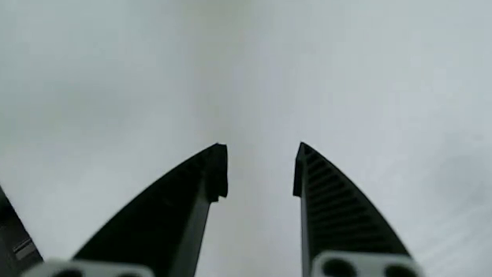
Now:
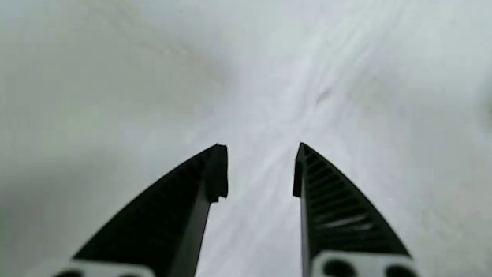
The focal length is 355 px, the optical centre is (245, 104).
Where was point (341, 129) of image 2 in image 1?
out of view
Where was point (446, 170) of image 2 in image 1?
out of view
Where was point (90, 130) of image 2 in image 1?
[383, 118]
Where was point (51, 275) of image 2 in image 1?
on the gripper
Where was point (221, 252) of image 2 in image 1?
[457, 243]
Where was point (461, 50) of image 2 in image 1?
out of view
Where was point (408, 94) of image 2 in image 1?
out of view
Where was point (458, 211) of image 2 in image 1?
out of view
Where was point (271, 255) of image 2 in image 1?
out of view
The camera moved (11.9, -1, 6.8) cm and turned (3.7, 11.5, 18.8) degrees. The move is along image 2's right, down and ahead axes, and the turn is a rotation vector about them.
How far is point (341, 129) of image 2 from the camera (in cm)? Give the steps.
In image 1: out of view, so can't triangulate
Depth by eye: about 18.4 cm
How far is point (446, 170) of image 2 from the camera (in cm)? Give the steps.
In image 1: out of view, so can't triangulate
Depth by eye: about 18.4 cm
